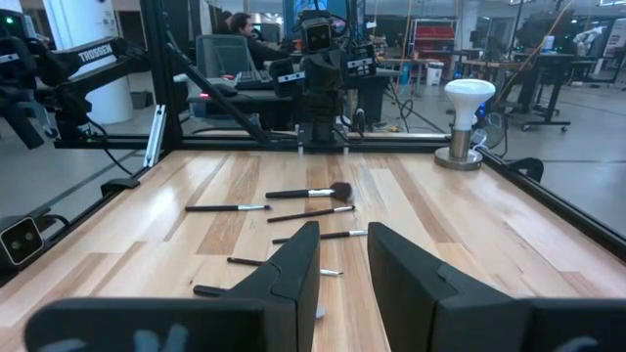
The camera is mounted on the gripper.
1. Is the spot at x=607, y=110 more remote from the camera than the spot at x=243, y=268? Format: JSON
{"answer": true}
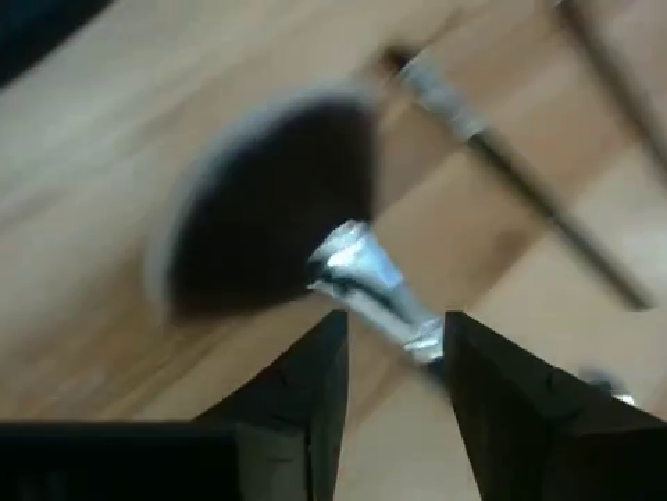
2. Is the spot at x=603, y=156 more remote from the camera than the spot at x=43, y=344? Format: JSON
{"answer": true}
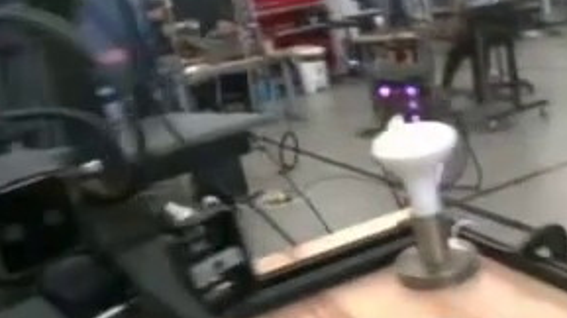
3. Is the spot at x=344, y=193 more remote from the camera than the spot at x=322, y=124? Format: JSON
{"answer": false}
